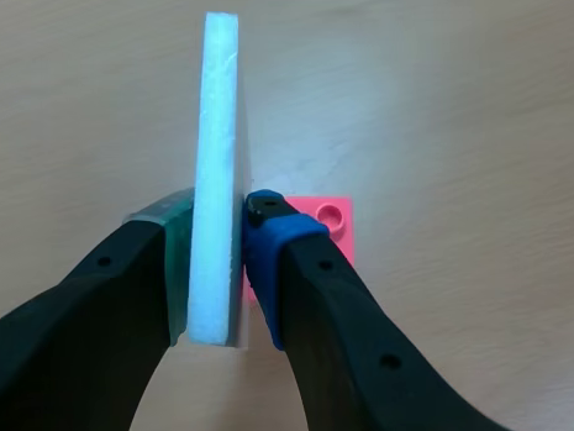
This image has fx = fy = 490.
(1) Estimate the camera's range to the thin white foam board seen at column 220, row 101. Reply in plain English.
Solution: Seen from the camera, the thin white foam board seen at column 220, row 101 lies at a depth of 0.089 meters.
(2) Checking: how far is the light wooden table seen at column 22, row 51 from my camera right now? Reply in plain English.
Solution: The light wooden table seen at column 22, row 51 lies at roughly 0.231 meters from the camera.
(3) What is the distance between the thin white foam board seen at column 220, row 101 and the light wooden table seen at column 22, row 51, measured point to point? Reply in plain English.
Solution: Straight-line distance, the thin white foam board seen at column 220, row 101 to the light wooden table seen at column 22, row 51: 0.195 meters.
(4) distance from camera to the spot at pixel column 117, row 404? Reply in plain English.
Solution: From the lens, the spot at pixel column 117, row 404 is about 0.085 meters away.
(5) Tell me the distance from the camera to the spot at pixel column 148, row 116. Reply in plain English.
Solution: The spot at pixel column 148, row 116 lies at roughly 0.215 meters from the camera.
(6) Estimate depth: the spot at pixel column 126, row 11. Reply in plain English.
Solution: The depth of the spot at pixel column 126, row 11 is 0.239 meters.
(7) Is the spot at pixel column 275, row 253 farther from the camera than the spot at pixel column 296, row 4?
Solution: Nope.
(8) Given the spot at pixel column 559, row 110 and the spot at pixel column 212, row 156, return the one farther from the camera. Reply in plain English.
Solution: Between the spot at pixel column 212, row 156 and the spot at pixel column 559, row 110, the one that lies farther from the camera is the spot at pixel column 559, row 110.
